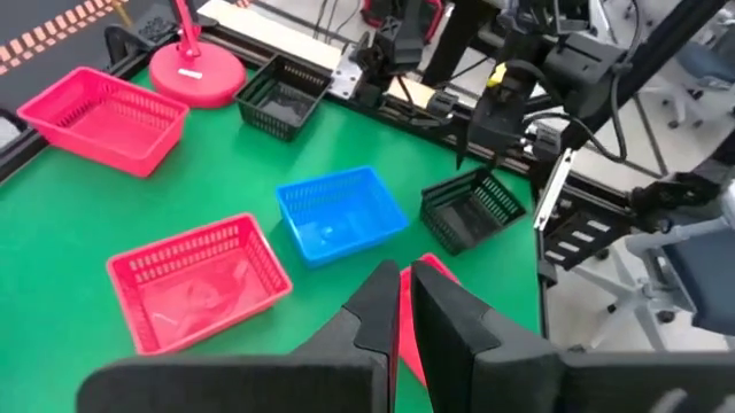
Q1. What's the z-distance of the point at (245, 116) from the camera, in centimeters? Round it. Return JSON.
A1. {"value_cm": 58}

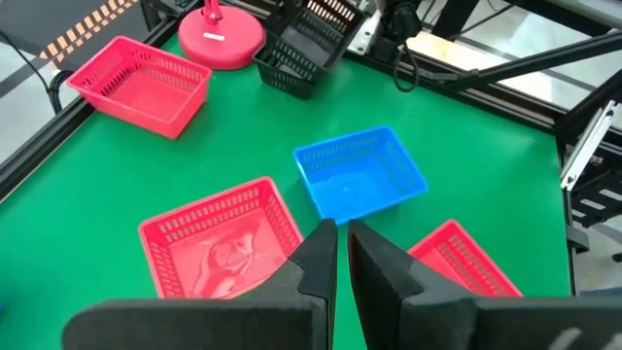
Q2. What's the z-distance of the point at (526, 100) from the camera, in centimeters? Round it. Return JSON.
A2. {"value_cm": 59}

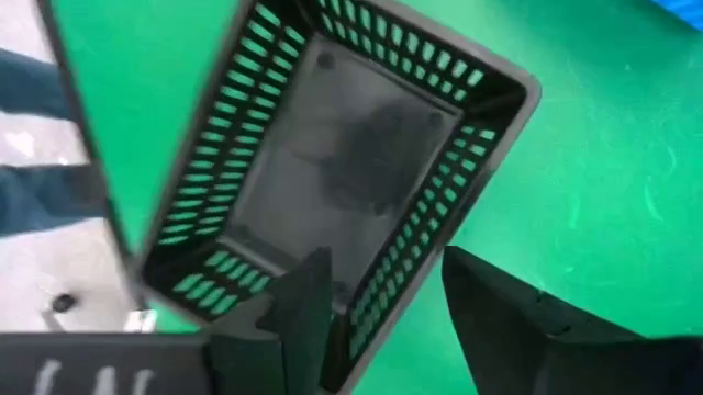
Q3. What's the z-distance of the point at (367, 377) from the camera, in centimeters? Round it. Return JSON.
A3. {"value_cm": 21}

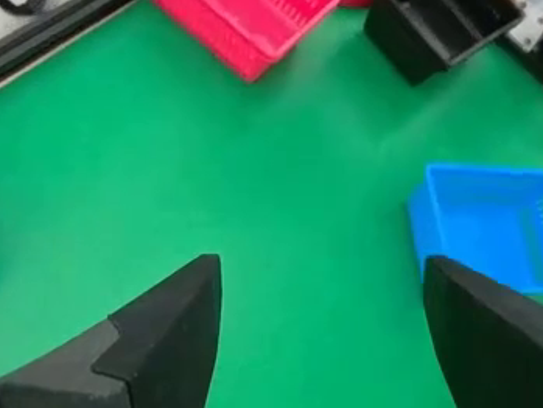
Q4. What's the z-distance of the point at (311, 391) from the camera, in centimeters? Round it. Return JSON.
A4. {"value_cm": 38}

